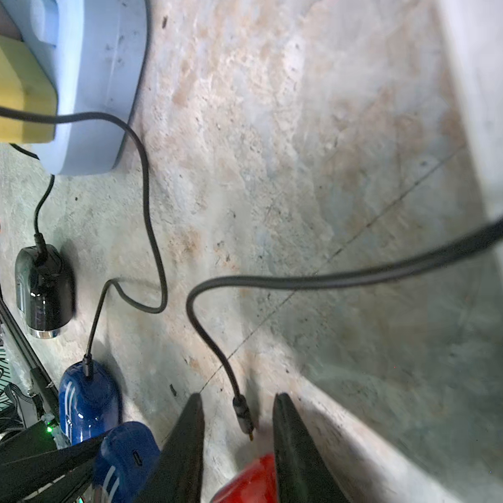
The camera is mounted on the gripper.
**If the gripper moves 40 millimeters in the direction it points, is it still short of the loose plug at (243, 413), or not?**
no

**distance from fingertips to the red shaver at (242, 479)? Use mm.**
32 millimeters

**To get my fingers lined up with the loose plug at (243, 413), which way and how far do I move sideways? Use mm.**
4 millimeters right

